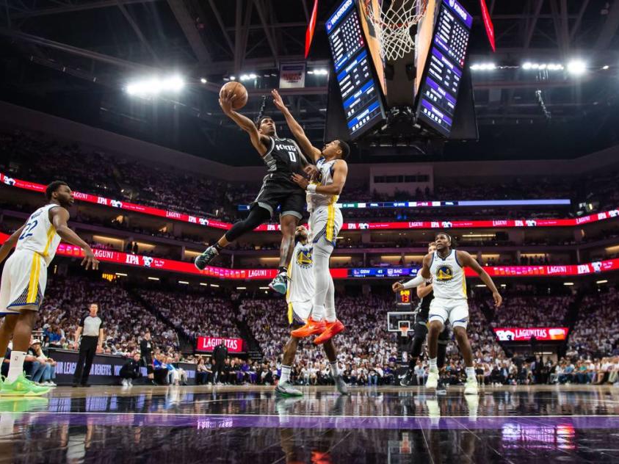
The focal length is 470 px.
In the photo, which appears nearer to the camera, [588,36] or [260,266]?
[588,36]

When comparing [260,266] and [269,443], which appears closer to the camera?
[269,443]

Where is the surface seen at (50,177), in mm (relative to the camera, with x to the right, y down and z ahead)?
(-16869, -3557, 30141)

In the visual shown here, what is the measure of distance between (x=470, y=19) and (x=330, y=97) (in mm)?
4006

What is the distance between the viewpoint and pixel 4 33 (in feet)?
63.0

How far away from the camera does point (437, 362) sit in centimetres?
782

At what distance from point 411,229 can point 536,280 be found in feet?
32.1

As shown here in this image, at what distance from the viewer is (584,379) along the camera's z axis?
19.6 m

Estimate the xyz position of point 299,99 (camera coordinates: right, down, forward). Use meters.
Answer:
(-0.60, -7.69, 27.04)

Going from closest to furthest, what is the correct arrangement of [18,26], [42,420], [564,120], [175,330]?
1. [42,420]
2. [18,26]
3. [175,330]
4. [564,120]

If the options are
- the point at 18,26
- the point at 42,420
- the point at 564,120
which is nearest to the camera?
the point at 42,420

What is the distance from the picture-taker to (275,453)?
59.6 inches

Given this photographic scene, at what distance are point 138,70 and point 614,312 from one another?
2994 centimetres

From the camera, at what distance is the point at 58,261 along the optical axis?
1145 inches

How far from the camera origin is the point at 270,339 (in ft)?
95.0

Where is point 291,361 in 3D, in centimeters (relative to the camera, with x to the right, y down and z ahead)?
(-19, 142, 512)

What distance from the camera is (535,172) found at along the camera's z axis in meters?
39.3

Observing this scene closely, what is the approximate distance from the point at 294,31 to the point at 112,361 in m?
16.9

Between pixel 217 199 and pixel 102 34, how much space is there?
17791mm

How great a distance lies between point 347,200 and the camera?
3735 cm

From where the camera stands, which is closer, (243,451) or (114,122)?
(243,451)

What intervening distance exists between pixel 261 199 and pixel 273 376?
17292 mm

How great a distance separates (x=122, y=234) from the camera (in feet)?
106
